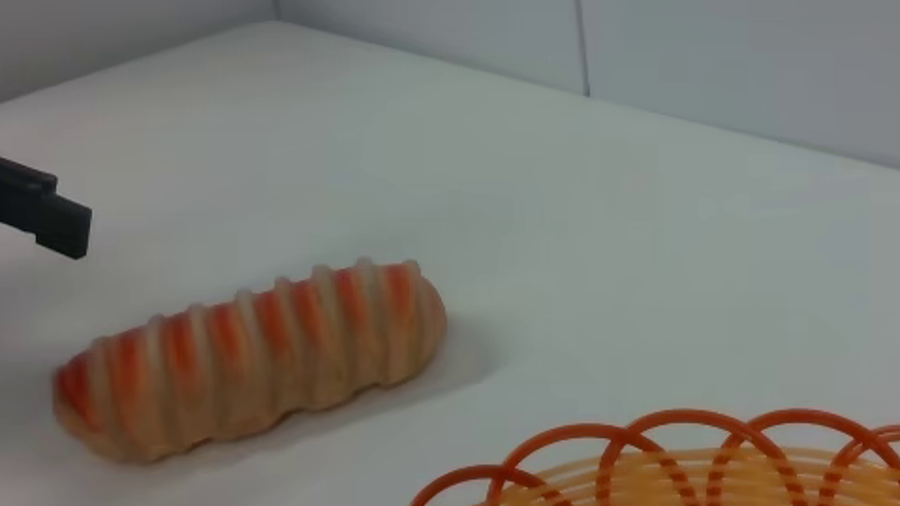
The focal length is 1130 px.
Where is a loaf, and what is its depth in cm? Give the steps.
Pixel: (175, 384)
Edge pixels: (58, 420), (442, 303)
Size in the image = √((442 - 58)² + (420 - 303)²) = 401 px
Actual size ≈ 15.0 cm
Depth = focal length · actual size / size in the image = 1130 · 15.0 / 401 = 42.3 cm
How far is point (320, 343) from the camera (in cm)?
42.8
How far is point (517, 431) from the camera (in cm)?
41.1
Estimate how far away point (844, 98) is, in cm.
56.1
